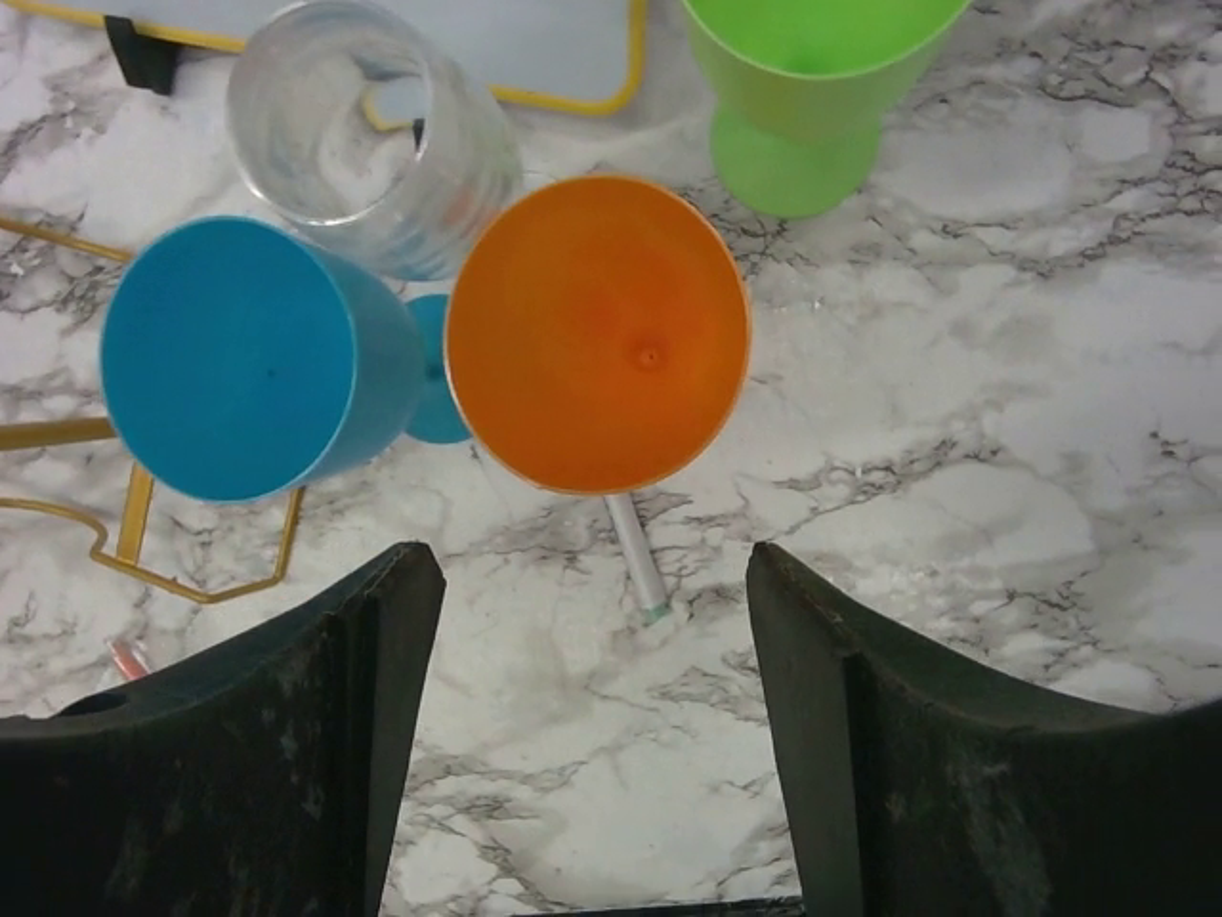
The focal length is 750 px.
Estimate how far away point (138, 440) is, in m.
0.225
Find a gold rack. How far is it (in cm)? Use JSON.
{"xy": [48, 434], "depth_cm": 29.7}
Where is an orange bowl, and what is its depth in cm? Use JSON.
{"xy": [600, 316], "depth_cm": 27.4}
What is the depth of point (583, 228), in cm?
21.9
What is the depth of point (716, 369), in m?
0.223
